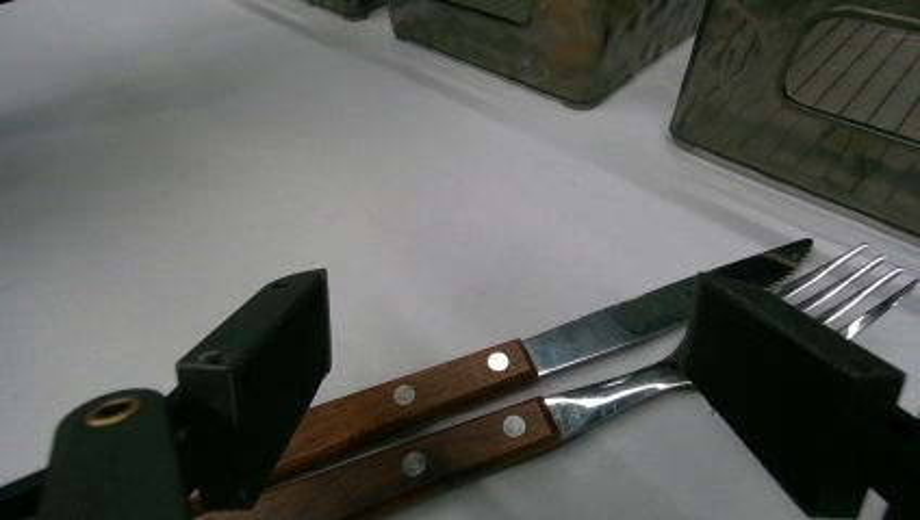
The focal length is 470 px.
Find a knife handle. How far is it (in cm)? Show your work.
Pixel: (352, 421)
Edge pixels: (387, 384), (405, 428)
Size in the image = sqrt((405 - 387)^2 + (428 - 384)^2) = 48 px
Physical size ≈ 1.3 cm
Depth = focal length * physical size / size in the image = 470 * 1.3 / 48 = 12.7 cm
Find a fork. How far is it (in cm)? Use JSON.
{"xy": [411, 471], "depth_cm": 11.5}
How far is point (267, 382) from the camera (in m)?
0.068
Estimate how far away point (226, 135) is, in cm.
24.0
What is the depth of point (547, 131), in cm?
21.6
